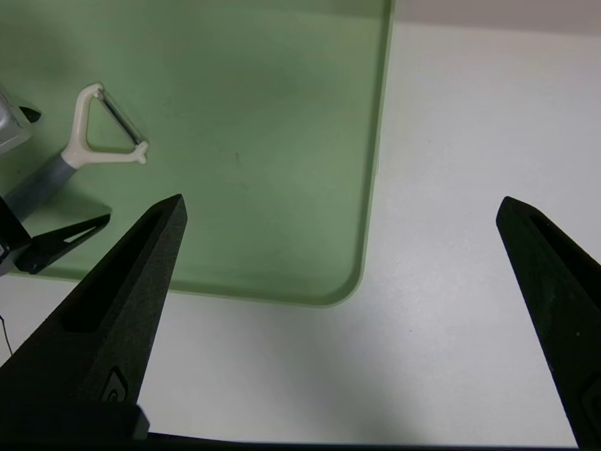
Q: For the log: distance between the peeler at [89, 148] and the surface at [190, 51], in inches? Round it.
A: 4 in
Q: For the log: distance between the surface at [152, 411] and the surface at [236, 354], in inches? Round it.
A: 4 in
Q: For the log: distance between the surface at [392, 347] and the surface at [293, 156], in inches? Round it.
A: 7 in
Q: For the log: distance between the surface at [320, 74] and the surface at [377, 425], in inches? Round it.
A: 12 in
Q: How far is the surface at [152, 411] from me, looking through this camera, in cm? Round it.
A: 37 cm
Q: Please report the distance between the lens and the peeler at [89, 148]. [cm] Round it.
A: 33 cm
